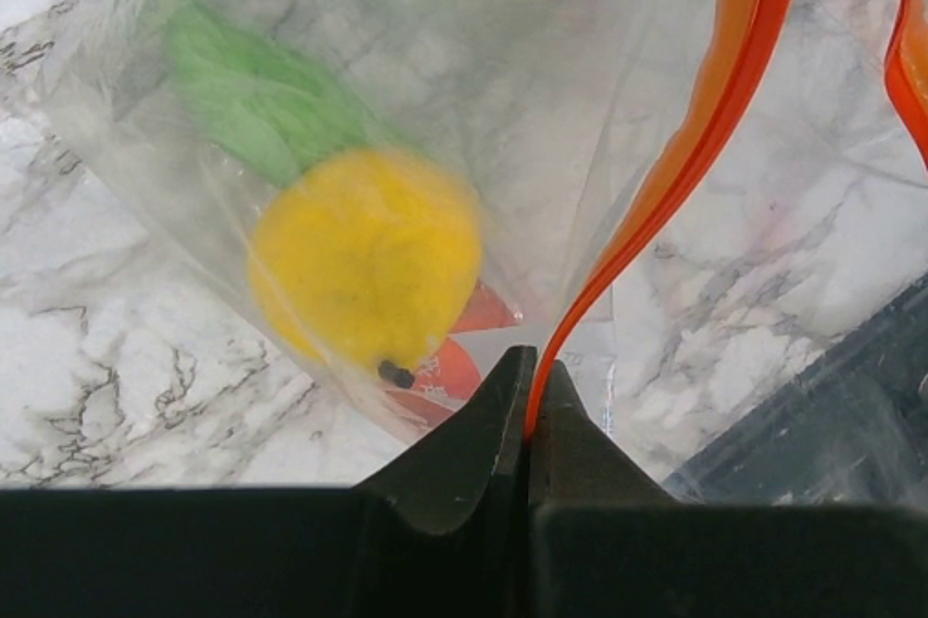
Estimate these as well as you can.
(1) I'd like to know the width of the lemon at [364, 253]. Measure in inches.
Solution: about 3.3in
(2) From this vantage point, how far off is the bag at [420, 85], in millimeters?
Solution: about 294mm
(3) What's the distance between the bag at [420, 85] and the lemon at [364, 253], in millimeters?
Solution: about 74mm
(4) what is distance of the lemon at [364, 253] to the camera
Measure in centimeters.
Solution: about 27.6cm
